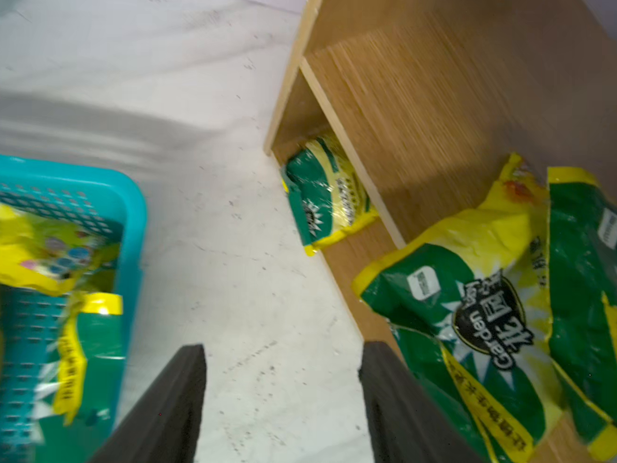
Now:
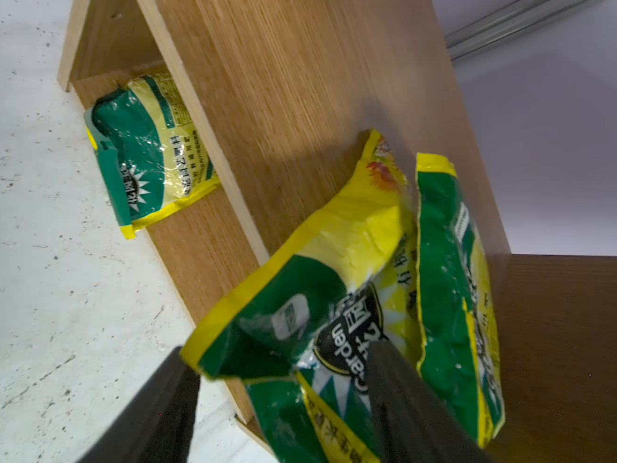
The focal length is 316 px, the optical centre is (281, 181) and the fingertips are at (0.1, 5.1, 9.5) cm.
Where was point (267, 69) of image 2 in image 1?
[402, 119]
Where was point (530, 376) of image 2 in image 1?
out of view
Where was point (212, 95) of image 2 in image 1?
[362, 144]
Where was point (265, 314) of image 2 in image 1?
[402, 274]
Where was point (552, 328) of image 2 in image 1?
out of view
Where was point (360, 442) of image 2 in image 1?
[498, 403]
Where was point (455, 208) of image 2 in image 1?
[593, 212]
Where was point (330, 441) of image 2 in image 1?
[469, 395]
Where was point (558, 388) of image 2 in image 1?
out of view
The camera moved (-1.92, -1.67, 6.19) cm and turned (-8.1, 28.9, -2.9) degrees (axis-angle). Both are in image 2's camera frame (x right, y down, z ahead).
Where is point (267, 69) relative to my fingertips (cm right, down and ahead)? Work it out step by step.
In image 1: (402, 119)
Lens distortion: small
With the camera's turn undone = (402, 119) rotated by (8.1, -28.9, 2.9) degrees = (242, 78)
Shift in x = 242 - 267 = -25 px
Pixels from centre = 242 - 281 = -39 px
Depth = (focal length · move right - pixels from centre · move ahead) / shift = (316 · (-1.92) - (-39) · 6.19) / (-25) = (-606.72 - (-241.41)) / (-25) = -365.31 / (-25) = 14.6 cm
Right of the camera ≈ -0.7 cm
Down from the camera ≈ -4.9 cm
From the fingertips = (right, down, depth) - fingertips = (-0.7, -4.9, 14.6) - (0.1, 5.1, 9.5) = (-0.8, -10.0, 5.1) cm
If I closed now, would that point be between the fingertips? no
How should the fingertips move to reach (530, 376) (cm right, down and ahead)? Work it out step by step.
In image 1: out of view, so can't triangulate
Depth ≈ 20.7 cm
Right of the camera ≈ 16.4 cm
Down from the camera ≈ 12.0 cm
From the fingertips = (right, down, depth) - fingertips = (16.4, 12.0, 20.7) - (0.1, 5.1, 9.5) = (16.3, 6.9, 11.2) cm
If I closed now, would that point be between the fingertips? no
